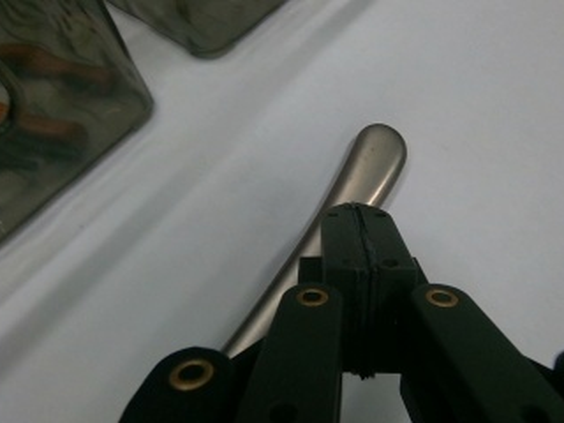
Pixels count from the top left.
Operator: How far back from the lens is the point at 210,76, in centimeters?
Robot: 15.0 centimeters
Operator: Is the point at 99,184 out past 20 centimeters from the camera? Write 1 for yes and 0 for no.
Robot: 0
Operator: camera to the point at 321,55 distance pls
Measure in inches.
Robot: 5.9 inches
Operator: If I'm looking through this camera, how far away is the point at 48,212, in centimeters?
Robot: 13.0 centimeters
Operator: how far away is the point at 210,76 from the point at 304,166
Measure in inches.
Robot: 2.1 inches
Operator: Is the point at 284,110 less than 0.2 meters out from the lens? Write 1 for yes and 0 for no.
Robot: 1
